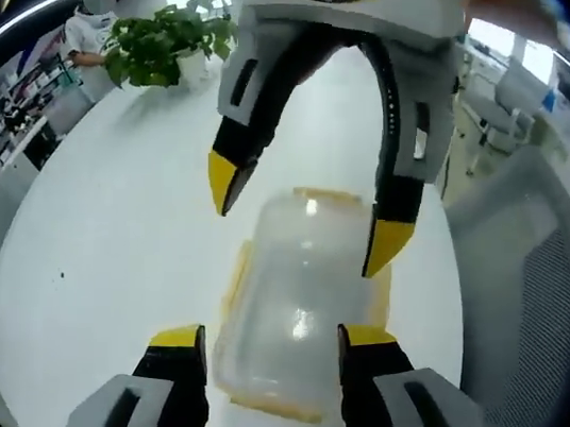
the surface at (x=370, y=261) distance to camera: 11.6 cm
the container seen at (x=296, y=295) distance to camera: 21.9 cm
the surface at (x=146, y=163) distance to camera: 35.7 cm
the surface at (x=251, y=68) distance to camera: 9.4 cm
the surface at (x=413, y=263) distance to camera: 22.8 cm
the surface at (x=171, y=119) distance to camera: 43.7 cm
